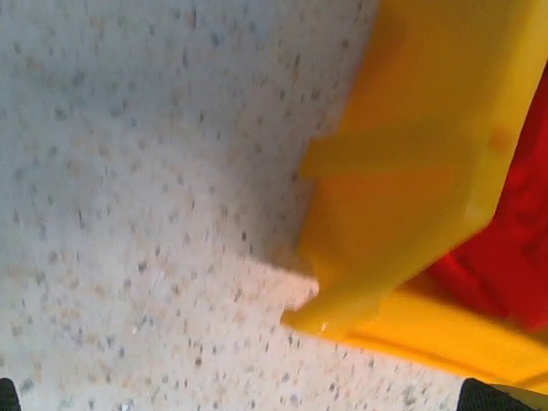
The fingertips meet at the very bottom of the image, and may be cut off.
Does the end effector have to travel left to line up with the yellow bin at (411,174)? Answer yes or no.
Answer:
No
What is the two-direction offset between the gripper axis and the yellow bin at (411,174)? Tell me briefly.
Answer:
Move 4.2 centimetres right and 3.6 centimetres up.
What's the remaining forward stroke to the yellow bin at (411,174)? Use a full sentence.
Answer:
Depth-wise, along the approach, the yellow bin at (411,174) lies in front of the fingers by 4.1 centimetres.
